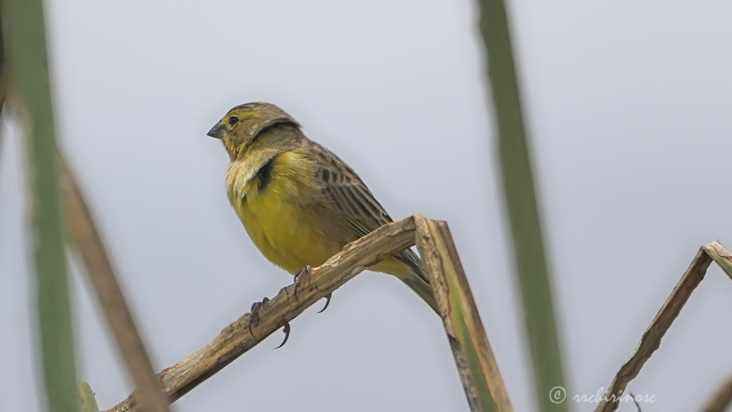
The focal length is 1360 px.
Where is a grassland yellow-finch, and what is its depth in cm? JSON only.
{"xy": [302, 195], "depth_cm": 54.7}
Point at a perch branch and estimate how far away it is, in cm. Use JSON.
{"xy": [282, 309], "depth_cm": 44.8}
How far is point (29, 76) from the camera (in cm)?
25.9
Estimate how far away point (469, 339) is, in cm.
31.6
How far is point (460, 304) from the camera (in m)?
0.32
